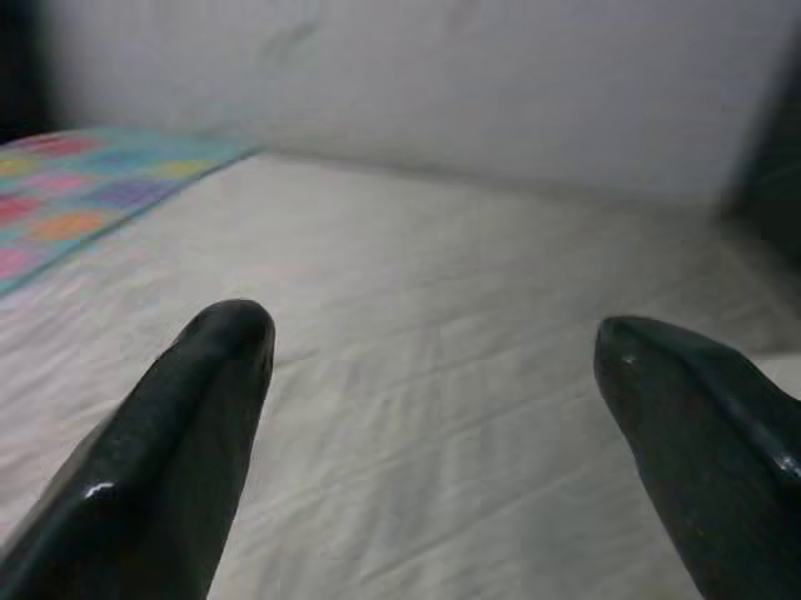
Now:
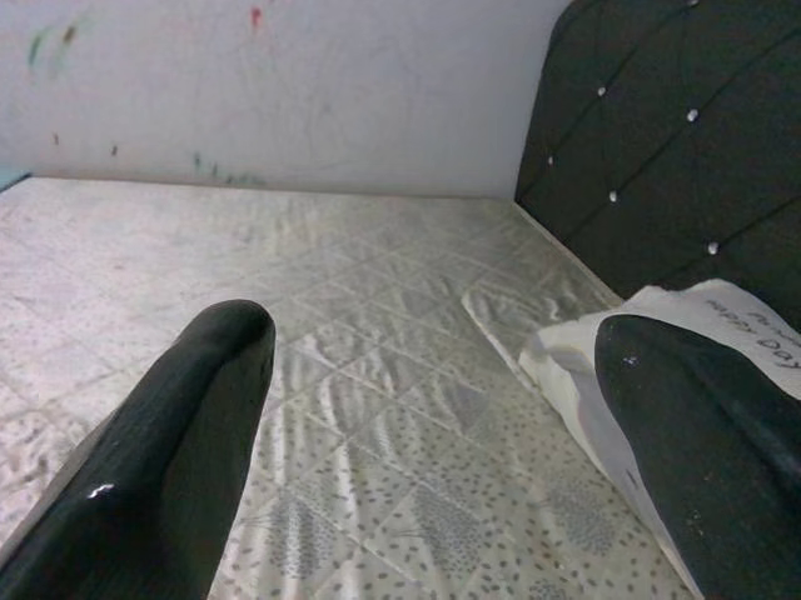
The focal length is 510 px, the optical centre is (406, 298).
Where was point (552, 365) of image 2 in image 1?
hidden
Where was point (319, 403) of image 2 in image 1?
[449, 389]
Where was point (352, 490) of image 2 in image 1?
[461, 480]
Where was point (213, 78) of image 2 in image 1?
[415, 74]
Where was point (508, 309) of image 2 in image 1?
hidden
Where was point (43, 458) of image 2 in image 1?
hidden
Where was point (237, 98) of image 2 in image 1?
[434, 93]
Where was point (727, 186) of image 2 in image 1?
out of view
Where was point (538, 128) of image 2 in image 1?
[764, 142]
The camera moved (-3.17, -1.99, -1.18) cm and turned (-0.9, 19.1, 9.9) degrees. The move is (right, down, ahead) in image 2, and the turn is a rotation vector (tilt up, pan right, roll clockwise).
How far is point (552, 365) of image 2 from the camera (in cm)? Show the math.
Same point in image 1: hidden, so can't triangulate
Depth by eye ≈ 69.0 cm
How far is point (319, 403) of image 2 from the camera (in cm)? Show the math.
Same point in image 1: (449, 389)
Lens distortion: small
Without the rotation = (449, 389) rotated by (0.9, -19.1, -9.9) degrees = (292, 389)
Shift in x = 292 - 319 = -27 px
Pixels from centre = 292 - 406 = -114 px
Depth = (focal length × move right - pixels from centre × move ahead) / shift = (510 × (-3.17) - (-114) × (-1.18)) / (-27) = (-1616.7 - 134.52) / (-27) = -1751.22 / (-27) = 64.9 cm
